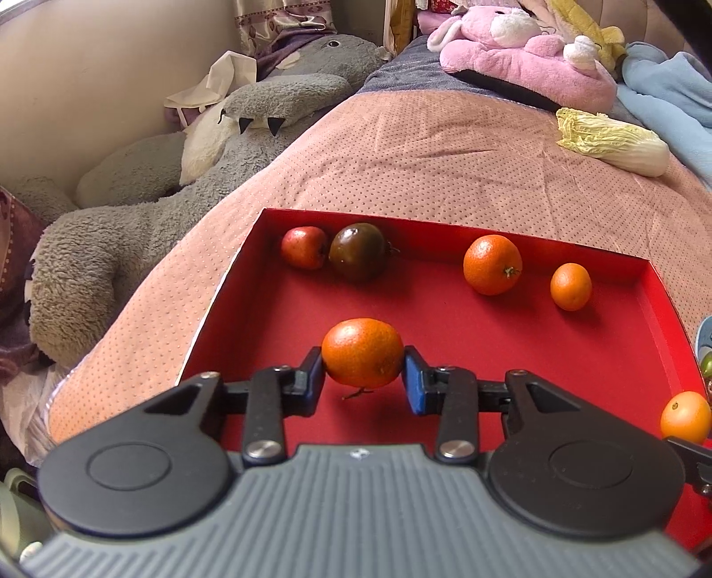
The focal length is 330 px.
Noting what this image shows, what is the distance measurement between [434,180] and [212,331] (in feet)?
0.806

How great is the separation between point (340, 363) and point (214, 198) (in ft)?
2.060

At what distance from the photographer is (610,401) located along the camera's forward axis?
161 mm

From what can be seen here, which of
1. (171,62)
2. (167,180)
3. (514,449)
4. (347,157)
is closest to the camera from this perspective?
(514,449)

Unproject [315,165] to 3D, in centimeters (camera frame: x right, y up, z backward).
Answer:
(-4.6, 11.0, -32.2)

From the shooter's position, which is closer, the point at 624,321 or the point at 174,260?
the point at 624,321

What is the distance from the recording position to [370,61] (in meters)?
1.021

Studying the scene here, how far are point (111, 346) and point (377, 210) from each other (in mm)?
240

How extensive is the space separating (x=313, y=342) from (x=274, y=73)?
1182mm

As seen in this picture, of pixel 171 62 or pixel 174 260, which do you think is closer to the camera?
pixel 174 260

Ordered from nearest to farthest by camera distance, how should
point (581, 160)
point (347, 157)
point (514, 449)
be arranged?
point (514, 449) → point (347, 157) → point (581, 160)

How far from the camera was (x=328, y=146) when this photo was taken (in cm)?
34.8

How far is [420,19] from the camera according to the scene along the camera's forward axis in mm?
931

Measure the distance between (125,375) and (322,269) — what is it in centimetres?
15.9

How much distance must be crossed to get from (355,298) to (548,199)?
0.245m

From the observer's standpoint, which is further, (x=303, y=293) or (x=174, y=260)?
(x=174, y=260)

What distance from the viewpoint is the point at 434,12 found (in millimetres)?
897

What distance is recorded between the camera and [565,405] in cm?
7.4

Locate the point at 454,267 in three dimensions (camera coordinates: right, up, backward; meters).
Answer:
(0.067, 0.004, -0.233)

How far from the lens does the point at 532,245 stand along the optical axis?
222mm

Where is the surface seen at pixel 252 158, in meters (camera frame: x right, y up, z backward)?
(-0.246, 0.258, -0.686)

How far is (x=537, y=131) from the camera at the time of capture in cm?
41.7

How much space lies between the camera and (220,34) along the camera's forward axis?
100.1 cm
